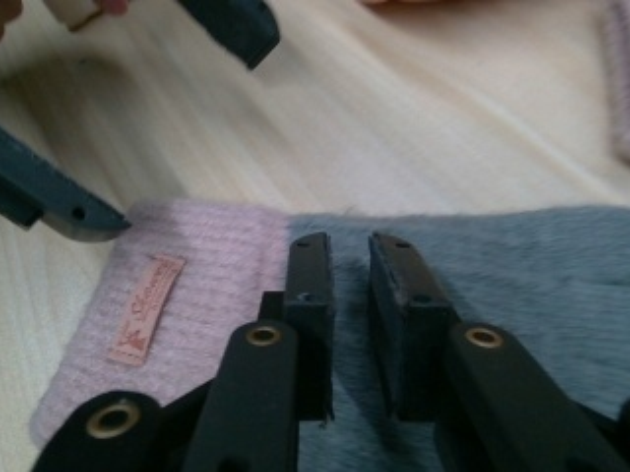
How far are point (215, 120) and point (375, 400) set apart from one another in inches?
4.87

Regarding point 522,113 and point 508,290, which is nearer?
point 508,290

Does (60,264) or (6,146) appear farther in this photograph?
(60,264)

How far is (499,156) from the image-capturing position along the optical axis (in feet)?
0.477

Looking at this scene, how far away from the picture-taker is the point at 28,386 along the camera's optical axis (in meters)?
0.131

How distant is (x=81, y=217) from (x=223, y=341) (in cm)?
5.3

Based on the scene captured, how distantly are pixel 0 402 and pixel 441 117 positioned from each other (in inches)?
6.86

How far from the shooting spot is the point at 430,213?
0.139m

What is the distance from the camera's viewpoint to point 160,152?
0.167 meters

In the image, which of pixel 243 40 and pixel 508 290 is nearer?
pixel 508 290

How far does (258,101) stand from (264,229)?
59 mm

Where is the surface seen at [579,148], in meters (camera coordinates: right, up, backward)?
(0.088, 0.029, -0.143)

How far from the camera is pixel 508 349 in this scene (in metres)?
0.065

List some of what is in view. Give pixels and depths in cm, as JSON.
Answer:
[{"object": "pink cuff", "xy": [203, 280], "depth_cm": 14.0}]

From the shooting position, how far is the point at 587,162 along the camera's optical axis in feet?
0.459

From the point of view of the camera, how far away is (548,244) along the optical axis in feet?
0.395

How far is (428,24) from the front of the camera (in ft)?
0.586

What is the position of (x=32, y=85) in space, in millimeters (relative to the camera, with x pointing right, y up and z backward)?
(-134, 71, -198)
